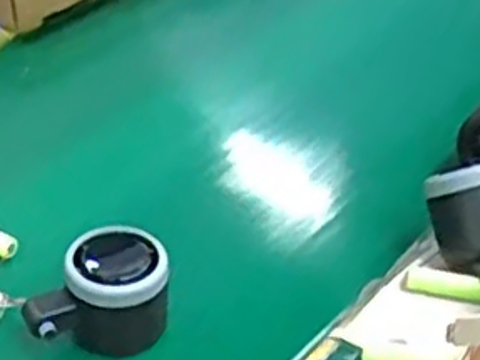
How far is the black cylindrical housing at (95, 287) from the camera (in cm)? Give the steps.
Edge pixels: (23, 303), (168, 303)
Actual span ≈ 8.5 cm
Span in pixels = 168 − 23 = 145 px
Focal length ≈ 970 px
Depth = focal length × actual span / span in pixels = 970 × 8.5 / 145 = 56.9 cm
